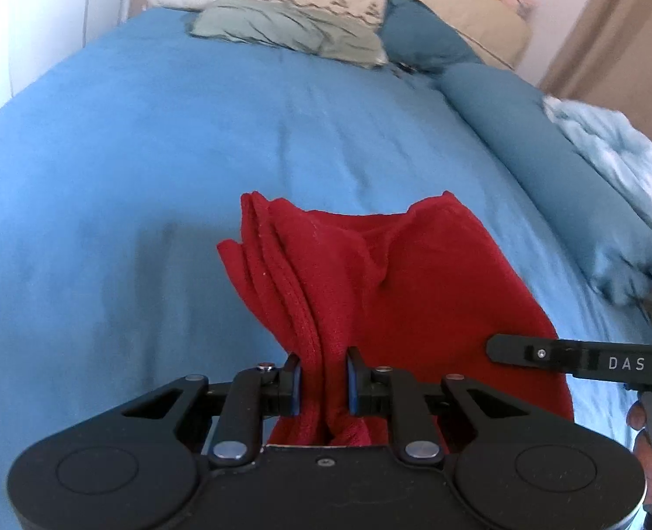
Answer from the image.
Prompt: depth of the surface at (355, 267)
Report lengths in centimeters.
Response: 18.5 centimeters.

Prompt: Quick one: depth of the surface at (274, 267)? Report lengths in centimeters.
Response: 16.4 centimeters.

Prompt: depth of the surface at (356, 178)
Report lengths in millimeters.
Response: 472 millimeters.

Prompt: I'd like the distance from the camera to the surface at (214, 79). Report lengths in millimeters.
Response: 558 millimeters.

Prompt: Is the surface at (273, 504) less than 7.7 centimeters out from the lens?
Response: Yes.

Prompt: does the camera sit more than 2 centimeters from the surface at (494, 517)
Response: Yes.

